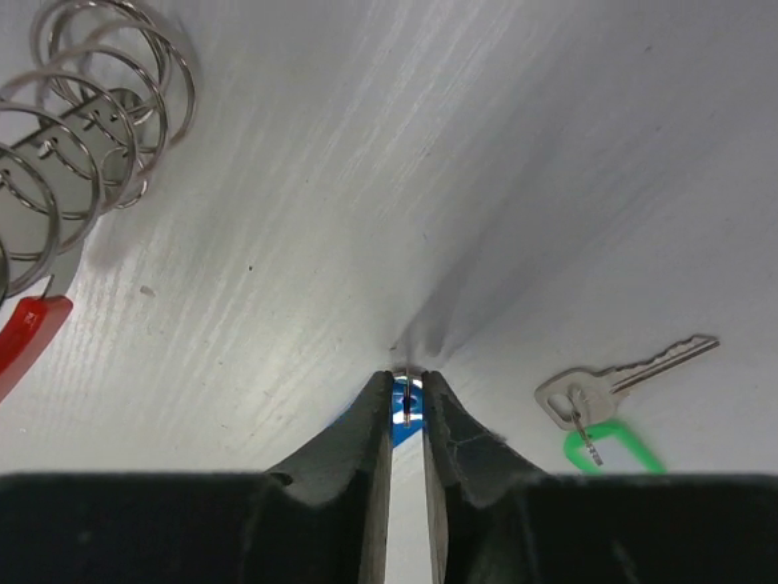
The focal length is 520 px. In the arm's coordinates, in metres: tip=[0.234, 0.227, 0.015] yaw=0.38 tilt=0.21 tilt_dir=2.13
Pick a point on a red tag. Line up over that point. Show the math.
Red tag: at (36, 320)
Spot straight below the gripper: (408, 365)
Gap right in the picture ~ -0.084 m
Gap up in the picture ~ 0.032 m
Picture right, in the arm's axes = (cos(yaw), sin(yaw)) = (cos(0.38), sin(0.38)) = (0.929, 0.371)
Picture up, in the arm's axes = (-sin(yaw), cos(yaw)) = (-0.371, 0.929)
Move = gap right * picture right + gap up * picture up = -0.084 * (0.929, 0.371) + 0.032 * (-0.371, 0.929) = (-0.090, -0.001) m
Goal = tip + move = (0.234, 0.227) + (-0.090, -0.001) = (0.144, 0.226) m
Length of the move = sqrt((-0.090)**2 + (-0.001)**2) = 0.090 m
Lined up to begin with (within 0.02 m)? 0.090 >= 0.02, so no
